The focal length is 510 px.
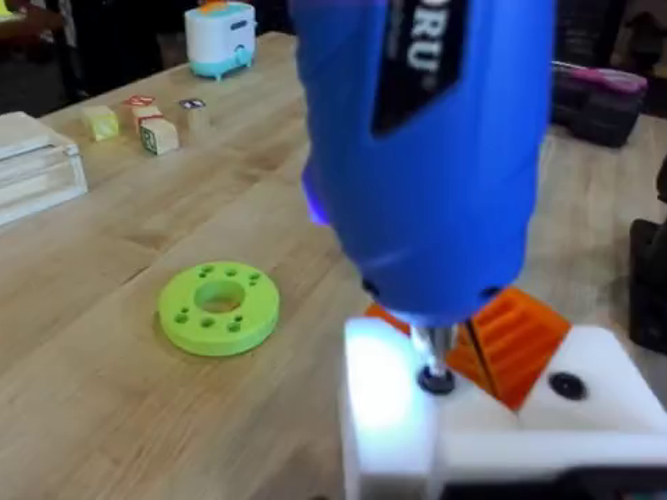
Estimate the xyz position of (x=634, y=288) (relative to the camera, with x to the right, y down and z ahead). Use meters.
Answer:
(0.265, 0.034, 0.449)

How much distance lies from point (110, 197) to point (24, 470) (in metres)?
0.291

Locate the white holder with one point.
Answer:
(399,417)

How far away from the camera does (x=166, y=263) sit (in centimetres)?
43.3

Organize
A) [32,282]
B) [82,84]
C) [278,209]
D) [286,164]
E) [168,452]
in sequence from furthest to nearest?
[82,84] > [286,164] > [278,209] > [32,282] > [168,452]

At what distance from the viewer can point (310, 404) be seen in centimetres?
33.3

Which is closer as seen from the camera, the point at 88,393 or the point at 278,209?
the point at 88,393

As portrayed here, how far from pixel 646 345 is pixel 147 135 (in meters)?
0.534

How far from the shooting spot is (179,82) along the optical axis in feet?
2.540

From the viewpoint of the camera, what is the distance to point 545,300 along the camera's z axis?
0.439 meters

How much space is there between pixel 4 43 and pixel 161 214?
3.393 metres

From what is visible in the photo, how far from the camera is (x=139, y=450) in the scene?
296 millimetres

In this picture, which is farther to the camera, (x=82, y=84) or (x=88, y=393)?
(x=82, y=84)

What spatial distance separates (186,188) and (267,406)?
0.287 meters

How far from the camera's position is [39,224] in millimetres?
462

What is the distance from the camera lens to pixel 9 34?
1.287 metres

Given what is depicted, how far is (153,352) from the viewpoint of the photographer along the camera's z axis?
355mm

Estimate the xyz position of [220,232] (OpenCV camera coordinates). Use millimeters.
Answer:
(-107, -16, 477)
